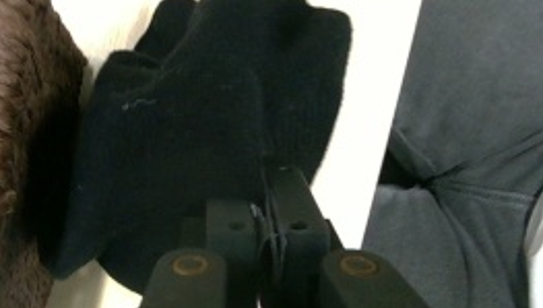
farther from camera (the spot at (x=352, y=13) vs the spot at (x=498, y=15)) ... the spot at (x=498, y=15)
closer one (the spot at (x=451, y=27), the spot at (x=56, y=282)) ... the spot at (x=56, y=282)
camera proximity the spot at (x=444, y=21) vs the spot at (x=40, y=216) ... the spot at (x=40, y=216)
distance camera to the spot at (x=376, y=251) ... 0.395 m
